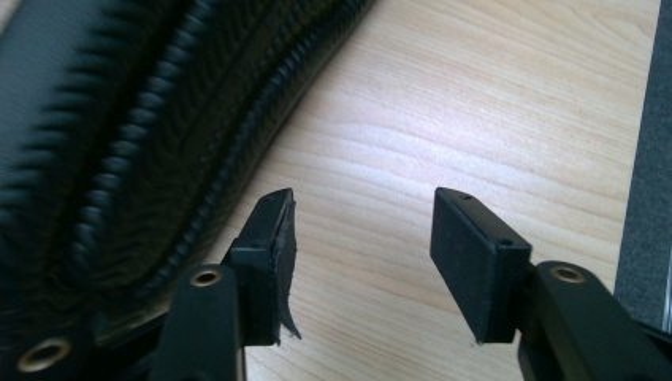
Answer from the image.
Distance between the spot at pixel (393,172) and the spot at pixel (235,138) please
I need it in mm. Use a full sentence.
A straight line from the spot at pixel (393,172) to the spot at pixel (235,138) would be 76 millimeters long.
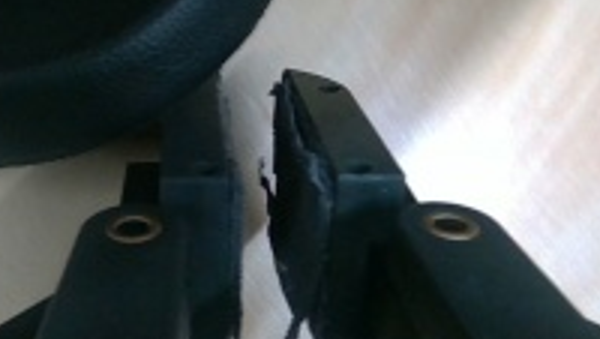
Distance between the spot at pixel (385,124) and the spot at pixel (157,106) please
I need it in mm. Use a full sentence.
A straight line from the spot at pixel (385,124) to the spot at pixel (157,106) would be 61 millimeters long.
